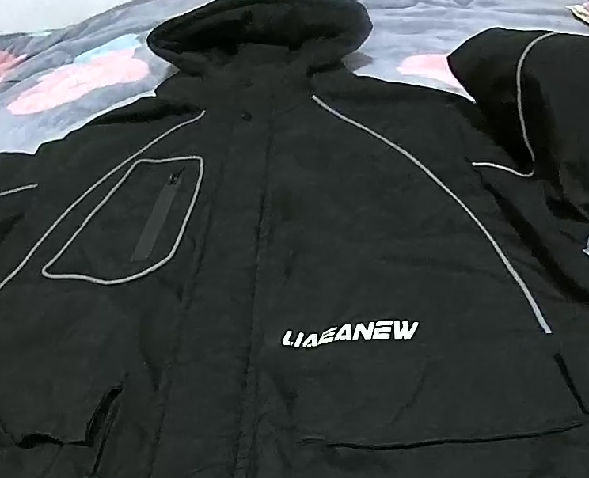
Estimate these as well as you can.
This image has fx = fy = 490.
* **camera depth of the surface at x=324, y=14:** 22.8 in
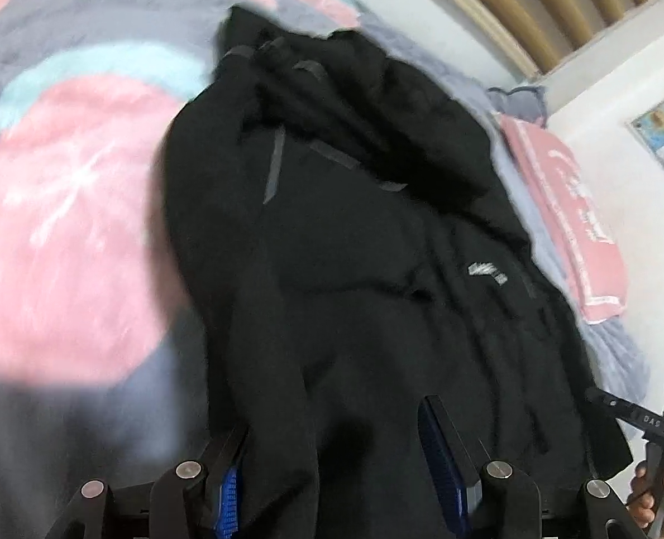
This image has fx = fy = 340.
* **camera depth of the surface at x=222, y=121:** 7.4 in
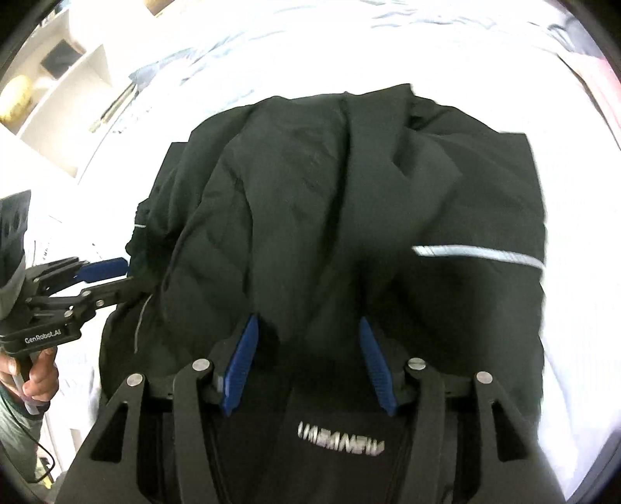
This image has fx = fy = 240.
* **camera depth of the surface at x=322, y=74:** 12.4 in
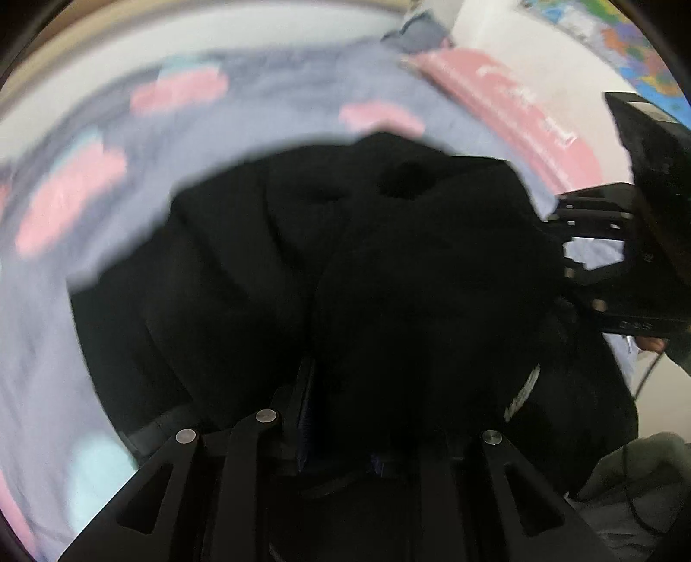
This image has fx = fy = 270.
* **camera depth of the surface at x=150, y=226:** 8.9 in
